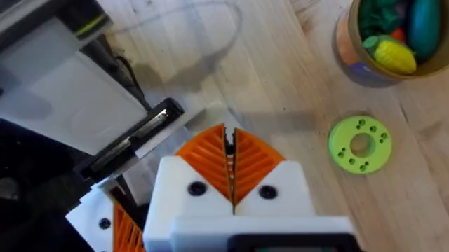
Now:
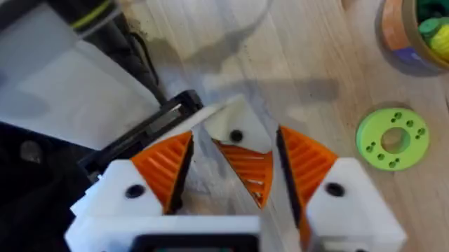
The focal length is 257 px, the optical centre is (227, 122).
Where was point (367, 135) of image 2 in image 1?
[337, 142]
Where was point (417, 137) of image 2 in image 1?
[380, 141]
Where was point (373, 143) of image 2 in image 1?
[343, 148]
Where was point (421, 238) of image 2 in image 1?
[399, 238]
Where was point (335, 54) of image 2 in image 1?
[301, 71]
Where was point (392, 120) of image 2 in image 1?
[357, 127]
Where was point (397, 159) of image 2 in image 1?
[366, 163]
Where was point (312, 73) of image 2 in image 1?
[283, 89]
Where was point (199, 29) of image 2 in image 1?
[179, 55]
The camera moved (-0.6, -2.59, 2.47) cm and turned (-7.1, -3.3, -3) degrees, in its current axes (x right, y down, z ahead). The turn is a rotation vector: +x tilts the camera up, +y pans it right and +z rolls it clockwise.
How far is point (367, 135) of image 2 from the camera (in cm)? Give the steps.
Same point in image 1: (337, 142)
Lens distortion: small
With the camera's turn undone = (337, 142) rotated by (7.1, 3.3, 3) degrees = (354, 116)
Parallax in y = 116 − 135 = -19 px
Pixels from centre = 116 − 122 = -6 px
Depth = (focal length × move down − pixels from centre × move ahead) ÷ parallax = (257 × (-2.59) − (-6) × 2.47) ÷ (-19) = (-665.63 − (-14.82)) ÷ (-19) = -650.81 ÷ (-19) = 34.3 cm
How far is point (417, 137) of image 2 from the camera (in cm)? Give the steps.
Same point in image 1: (380, 141)
Lens distortion: small
With the camera's turn undone = (380, 141) rotated by (7.1, 3.3, 3) degrees = (400, 118)
Parallax in y = 118 − 137 = -19 px
Pixels from centre = 118 − 122 = -4 px
Depth = (focal length × move down − pixels from centre × move ahead) ÷ parallax = (257 × (-2.59) − (-4) × 2.47) ÷ (-19) = (-665.63 − (-9.88)) ÷ (-19) = -655.75 ÷ (-19) = 34.5 cm
